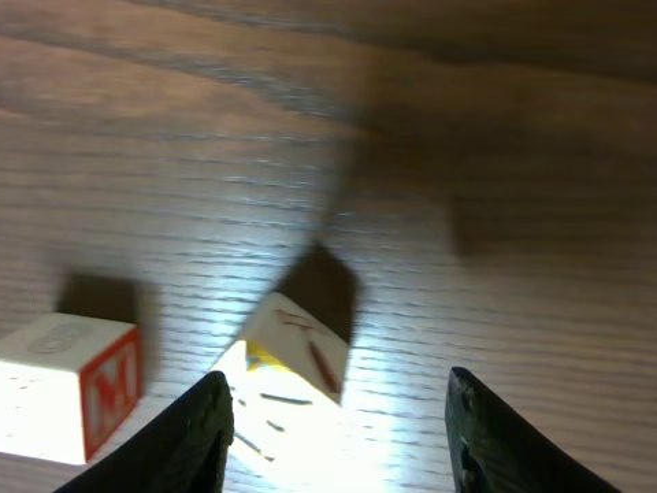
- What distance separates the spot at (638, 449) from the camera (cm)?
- Approx. 13.0 centimetres.
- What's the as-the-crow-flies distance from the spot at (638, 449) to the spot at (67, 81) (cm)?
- Approx. 19.7 centimetres.
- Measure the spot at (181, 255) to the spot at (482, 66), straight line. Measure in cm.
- Approx. 9.8 centimetres.
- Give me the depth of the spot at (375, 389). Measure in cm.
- Approx. 13.6 centimetres.
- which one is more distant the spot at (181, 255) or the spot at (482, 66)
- The spot at (181, 255).
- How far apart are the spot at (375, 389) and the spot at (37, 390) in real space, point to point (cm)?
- Approx. 9.3 centimetres.
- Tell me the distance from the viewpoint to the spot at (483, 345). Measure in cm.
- Approx. 12.8 centimetres.
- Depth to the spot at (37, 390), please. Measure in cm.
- Approx. 11.6 centimetres.
